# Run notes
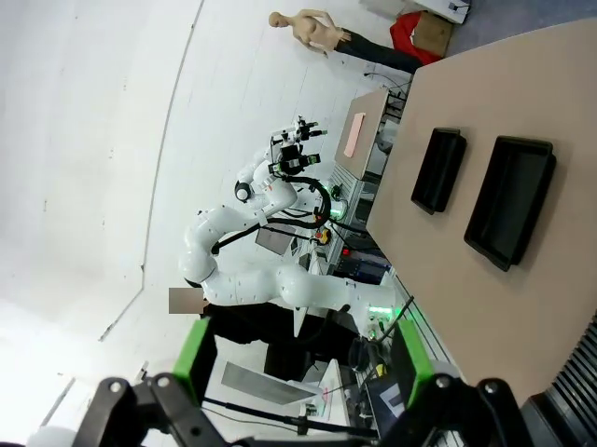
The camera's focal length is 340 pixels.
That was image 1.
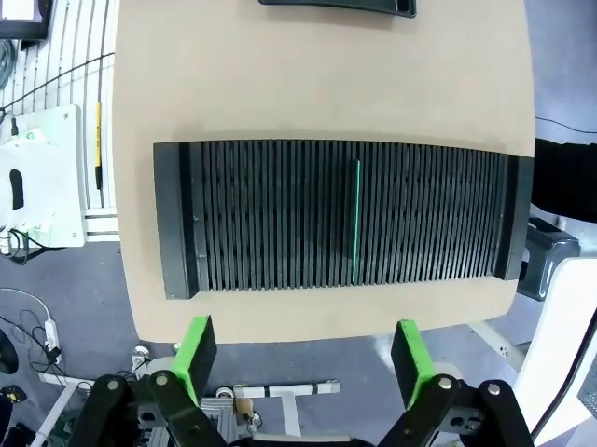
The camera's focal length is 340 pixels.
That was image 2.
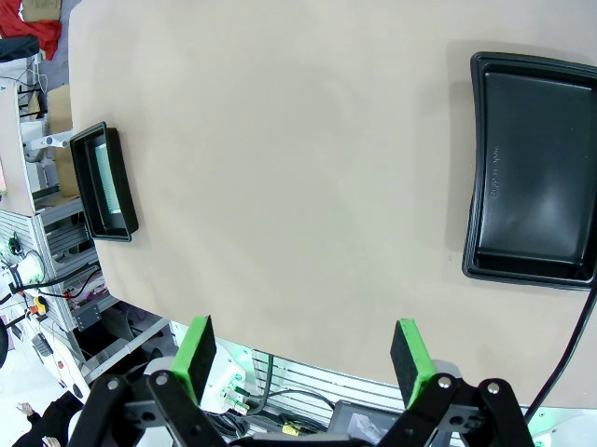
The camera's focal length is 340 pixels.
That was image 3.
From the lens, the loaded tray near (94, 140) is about 0.5 meters away.
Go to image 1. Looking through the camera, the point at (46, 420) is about 1.5 meters away.
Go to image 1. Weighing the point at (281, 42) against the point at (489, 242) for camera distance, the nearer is the point at (489, 242).
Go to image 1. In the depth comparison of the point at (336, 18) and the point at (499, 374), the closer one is the point at (499, 374).
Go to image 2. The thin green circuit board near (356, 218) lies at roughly 0.4 meters from the camera.
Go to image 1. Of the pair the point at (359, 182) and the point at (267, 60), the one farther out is the point at (267, 60).
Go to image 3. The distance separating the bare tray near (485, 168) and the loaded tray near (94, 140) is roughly 0.6 meters.
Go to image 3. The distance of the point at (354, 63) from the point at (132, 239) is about 0.4 meters.
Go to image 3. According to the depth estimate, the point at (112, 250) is 0.6 meters from the camera.
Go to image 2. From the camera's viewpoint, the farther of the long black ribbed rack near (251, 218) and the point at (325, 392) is the point at (325, 392).
